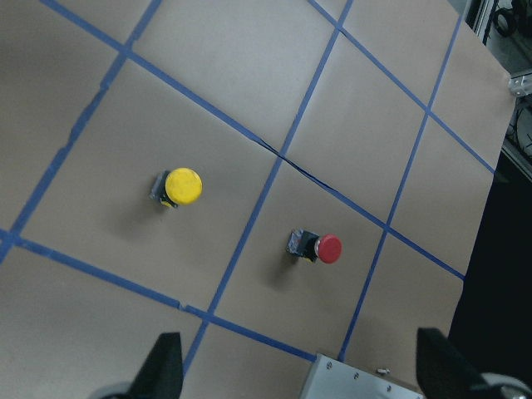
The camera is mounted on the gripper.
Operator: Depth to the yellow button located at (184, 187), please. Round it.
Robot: Roughly 0.40 m
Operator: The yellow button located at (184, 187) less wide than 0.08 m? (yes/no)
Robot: Yes
